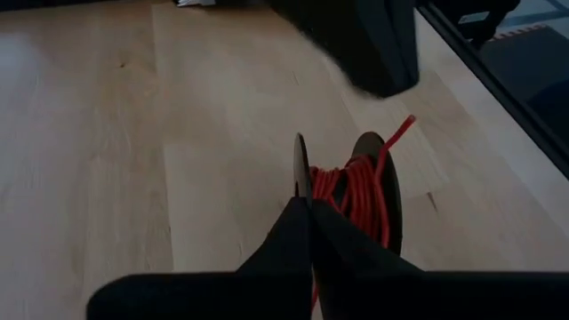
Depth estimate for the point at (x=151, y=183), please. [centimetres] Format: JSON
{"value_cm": 16.3}
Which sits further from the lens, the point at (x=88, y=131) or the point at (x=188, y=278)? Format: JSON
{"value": "point at (x=88, y=131)"}
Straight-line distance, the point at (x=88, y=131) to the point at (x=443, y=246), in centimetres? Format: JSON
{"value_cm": 22.0}
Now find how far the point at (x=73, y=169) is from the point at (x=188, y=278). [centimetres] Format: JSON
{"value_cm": 17.2}
